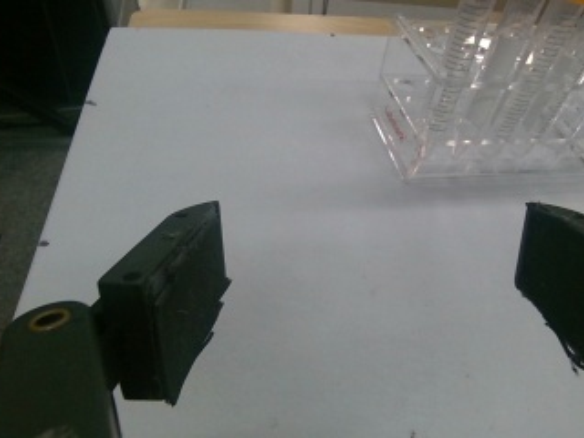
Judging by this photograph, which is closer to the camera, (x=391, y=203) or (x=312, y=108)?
(x=391, y=203)

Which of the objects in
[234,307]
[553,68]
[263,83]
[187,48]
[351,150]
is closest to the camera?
[234,307]

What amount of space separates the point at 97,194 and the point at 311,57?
0.729 feet

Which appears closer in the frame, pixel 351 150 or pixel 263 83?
pixel 351 150

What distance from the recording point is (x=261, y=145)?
10.40 inches

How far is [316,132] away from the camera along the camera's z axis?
27.8cm

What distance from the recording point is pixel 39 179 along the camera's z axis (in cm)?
118.6

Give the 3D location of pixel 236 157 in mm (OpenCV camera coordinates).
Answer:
(-34, -38, 253)

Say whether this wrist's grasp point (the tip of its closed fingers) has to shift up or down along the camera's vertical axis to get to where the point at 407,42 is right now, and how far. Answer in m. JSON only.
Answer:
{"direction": "up", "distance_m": 0.107}

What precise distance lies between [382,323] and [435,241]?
6.3 centimetres

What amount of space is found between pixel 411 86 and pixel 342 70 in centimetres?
7.9

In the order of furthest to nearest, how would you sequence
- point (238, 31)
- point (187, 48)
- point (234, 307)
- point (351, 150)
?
1. point (238, 31)
2. point (187, 48)
3. point (351, 150)
4. point (234, 307)

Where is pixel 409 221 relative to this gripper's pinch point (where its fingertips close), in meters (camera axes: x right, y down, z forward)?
(0.048, 0.000, 0.114)

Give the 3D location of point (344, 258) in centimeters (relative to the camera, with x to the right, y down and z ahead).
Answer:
(2.7, 2.0, 20.3)

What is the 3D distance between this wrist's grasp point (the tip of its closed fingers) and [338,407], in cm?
8.3

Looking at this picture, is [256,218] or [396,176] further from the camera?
[396,176]

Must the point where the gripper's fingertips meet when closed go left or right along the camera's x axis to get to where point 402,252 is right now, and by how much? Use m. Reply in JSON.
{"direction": "right", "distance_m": 0.039}

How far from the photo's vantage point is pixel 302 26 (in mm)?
450

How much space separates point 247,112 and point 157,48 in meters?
0.118

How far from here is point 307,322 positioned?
0.177m

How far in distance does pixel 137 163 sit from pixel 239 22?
0.893ft

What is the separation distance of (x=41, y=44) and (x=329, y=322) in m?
1.293

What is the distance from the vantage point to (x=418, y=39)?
22.8 cm

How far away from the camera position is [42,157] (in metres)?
1.249

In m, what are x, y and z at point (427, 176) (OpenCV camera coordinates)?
(0.089, -0.028, 0.252)

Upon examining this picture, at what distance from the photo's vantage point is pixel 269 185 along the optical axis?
0.238m

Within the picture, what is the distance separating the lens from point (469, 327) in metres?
0.179
